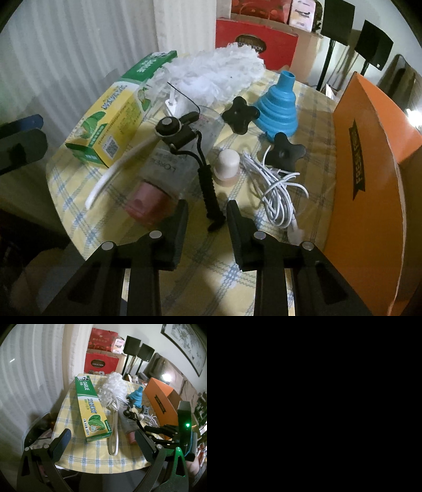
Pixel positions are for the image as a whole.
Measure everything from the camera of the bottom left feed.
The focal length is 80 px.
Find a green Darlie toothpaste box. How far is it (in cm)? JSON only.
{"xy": [90, 406], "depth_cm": 19.1}
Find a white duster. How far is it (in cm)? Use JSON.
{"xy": [114, 387], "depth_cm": 23.7}
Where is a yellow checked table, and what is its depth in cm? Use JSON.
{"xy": [98, 458], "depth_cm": 15.1}
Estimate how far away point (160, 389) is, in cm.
26.3
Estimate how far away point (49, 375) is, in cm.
29.1
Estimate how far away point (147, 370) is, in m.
1.010
